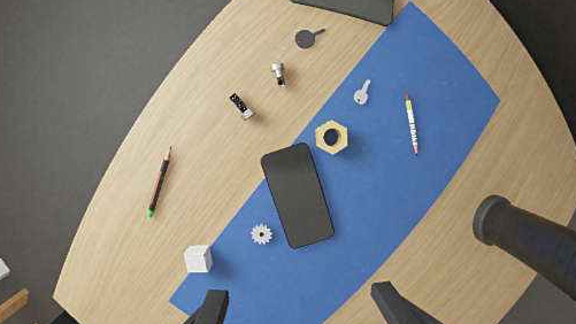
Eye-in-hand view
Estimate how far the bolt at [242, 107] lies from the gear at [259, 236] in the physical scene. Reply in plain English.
Straight-line distance, the gear at [259, 236] to the bolt at [242, 107]: 179 millimeters.
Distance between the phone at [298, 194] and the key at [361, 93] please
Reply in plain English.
In the real scene, the phone at [298, 194] and the key at [361, 93] are separated by 164 millimeters, point to point.
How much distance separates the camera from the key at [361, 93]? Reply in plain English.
The z-distance from the camera to the key at [361, 93] is 359 millimeters.
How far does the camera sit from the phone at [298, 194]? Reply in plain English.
Relative to the camera, the phone at [298, 194] sits at a depth of 367 millimeters.
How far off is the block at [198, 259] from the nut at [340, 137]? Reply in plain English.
The segment joining the nut at [340, 137] and the block at [198, 259] has a length of 258 millimeters.
